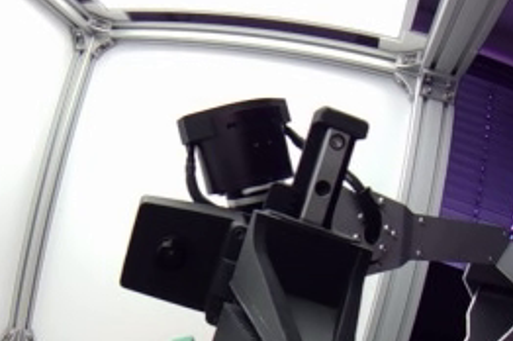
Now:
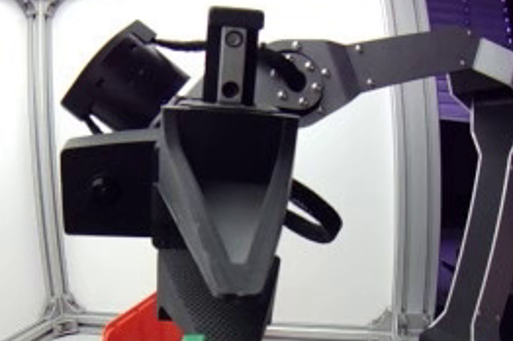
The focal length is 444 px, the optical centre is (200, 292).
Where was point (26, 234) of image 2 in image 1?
[7, 257]
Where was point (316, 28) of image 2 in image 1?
hidden
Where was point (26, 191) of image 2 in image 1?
[20, 218]
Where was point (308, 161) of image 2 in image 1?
hidden
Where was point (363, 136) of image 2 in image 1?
hidden
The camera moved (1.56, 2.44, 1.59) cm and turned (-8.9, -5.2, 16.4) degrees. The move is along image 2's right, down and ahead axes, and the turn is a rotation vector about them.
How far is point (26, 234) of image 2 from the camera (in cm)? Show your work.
Match in image 1: (7, 257)
Lens distortion: too large to triangulate
Depth by eye ≈ 88.2 cm
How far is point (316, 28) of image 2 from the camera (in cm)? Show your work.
Match in image 1: hidden, so can't triangulate
Depth by eye ≈ 66.0 cm
